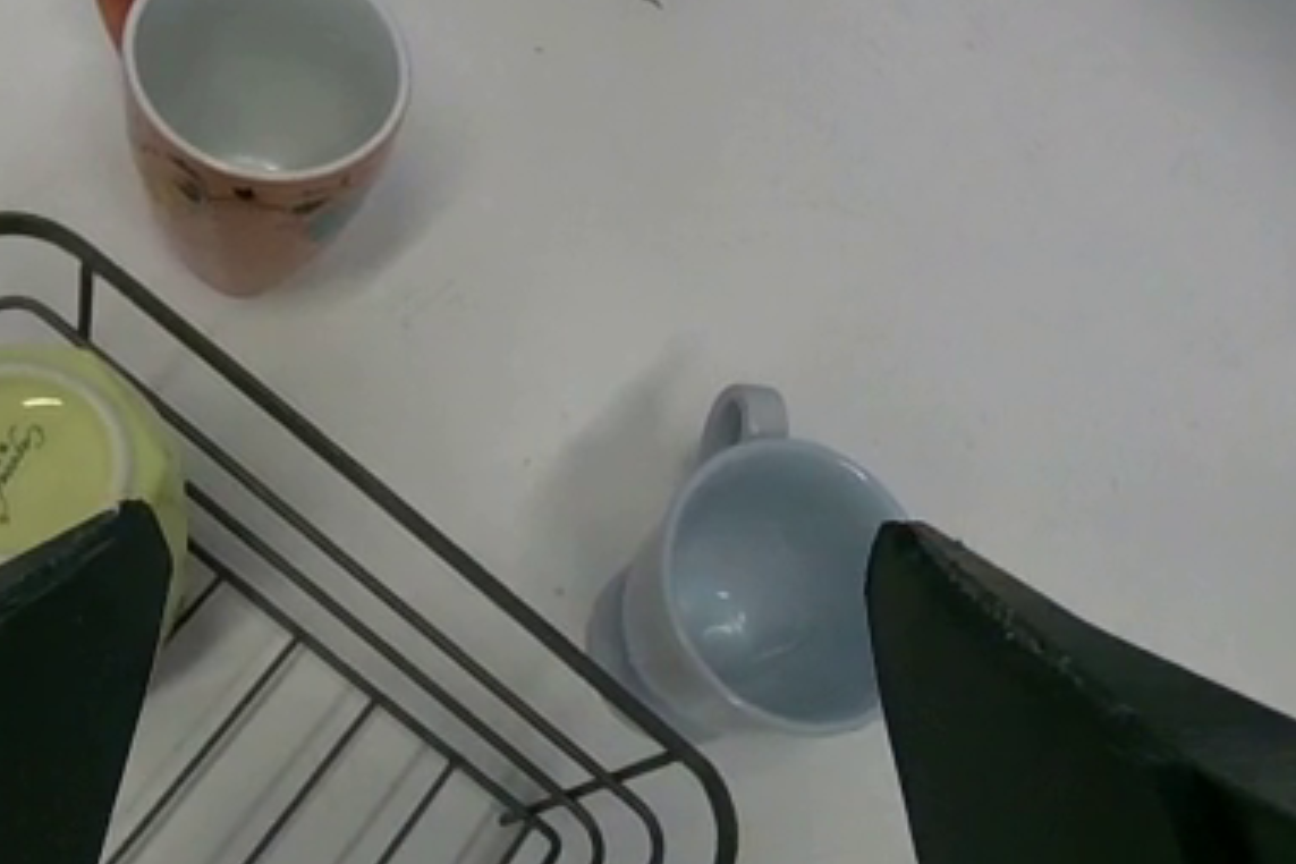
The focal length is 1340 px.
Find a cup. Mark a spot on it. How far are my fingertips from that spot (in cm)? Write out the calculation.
Where the fingertips would meet: pixel (510, 545), depth ≈ 14.9 cm
Cup: pixel (263, 62), depth ≈ 42.3 cm
Ahead = object depth − fingertip depth = 42.3 − 14.9 = 27.4 cm
Right of the fingertips ≈ -8.9 cm
Down from the fingertips ≈ -12.1 cm
Distance = √(ahead² + right² + down²) = √(27.4² + (-8.9)² + (-12.1)²) = 31.2 cm
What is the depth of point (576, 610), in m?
0.457
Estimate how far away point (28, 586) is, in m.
0.117
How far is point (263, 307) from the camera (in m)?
0.464
